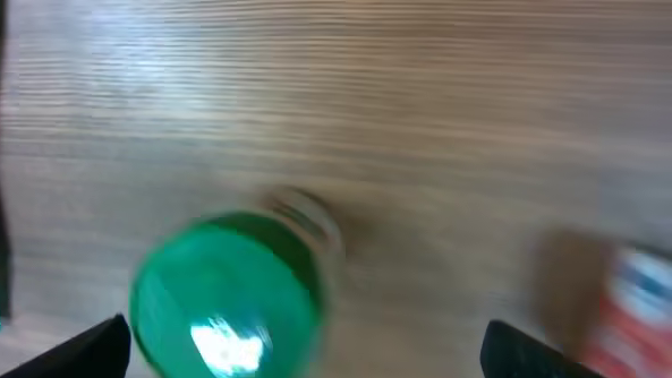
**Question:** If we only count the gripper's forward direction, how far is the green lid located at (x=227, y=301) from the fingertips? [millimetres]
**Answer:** The green lid located at (x=227, y=301) is 19 millimetres ahead.

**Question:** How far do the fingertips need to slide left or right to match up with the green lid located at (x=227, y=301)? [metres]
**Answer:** Best guess: 0.024 metres left.

